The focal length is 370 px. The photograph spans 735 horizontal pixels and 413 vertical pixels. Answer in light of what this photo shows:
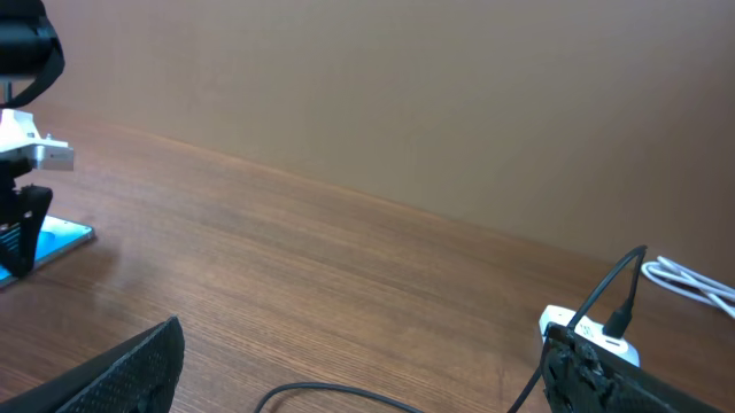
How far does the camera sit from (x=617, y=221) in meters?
0.555

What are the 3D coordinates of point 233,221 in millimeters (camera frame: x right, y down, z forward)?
(-166, 21, 476)

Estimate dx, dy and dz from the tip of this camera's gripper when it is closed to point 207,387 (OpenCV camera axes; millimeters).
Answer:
(-114, 98, 175)

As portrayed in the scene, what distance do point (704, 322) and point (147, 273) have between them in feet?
2.185

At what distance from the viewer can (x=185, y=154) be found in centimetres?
63.5

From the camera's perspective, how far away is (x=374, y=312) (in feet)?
1.236

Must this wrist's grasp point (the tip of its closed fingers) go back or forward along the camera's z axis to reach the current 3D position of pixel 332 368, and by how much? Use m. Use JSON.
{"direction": "forward", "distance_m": 0.211}

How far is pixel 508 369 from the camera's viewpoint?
0.342 m

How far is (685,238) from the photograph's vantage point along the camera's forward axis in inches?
21.26

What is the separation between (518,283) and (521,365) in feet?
0.473

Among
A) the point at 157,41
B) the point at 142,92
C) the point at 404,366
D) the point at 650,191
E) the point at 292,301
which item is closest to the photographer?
the point at 404,366

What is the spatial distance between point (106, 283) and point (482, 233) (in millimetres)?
491

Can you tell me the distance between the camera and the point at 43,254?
13.72 inches

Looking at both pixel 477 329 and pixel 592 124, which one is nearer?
pixel 477 329

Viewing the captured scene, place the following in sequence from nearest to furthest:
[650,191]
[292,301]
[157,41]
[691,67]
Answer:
[292,301]
[691,67]
[650,191]
[157,41]

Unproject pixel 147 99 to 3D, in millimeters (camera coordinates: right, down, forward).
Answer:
(-394, -193, 672)

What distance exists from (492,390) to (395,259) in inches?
7.57

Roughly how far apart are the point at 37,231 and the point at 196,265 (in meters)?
0.134

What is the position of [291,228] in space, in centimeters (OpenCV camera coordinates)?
(-9.5, 3.1, 48.8)

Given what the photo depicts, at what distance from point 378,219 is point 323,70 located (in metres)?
0.246

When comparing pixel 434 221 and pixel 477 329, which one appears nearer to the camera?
pixel 477 329

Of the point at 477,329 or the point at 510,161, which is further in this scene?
the point at 510,161

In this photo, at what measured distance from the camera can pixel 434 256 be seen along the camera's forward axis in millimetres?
496

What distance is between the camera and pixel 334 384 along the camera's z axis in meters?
0.292

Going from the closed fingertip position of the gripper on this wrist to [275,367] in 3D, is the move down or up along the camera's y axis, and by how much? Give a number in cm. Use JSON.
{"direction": "down", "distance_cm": 9.5}

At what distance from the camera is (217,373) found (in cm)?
28.1

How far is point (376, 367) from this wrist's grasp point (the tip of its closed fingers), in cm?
24.4
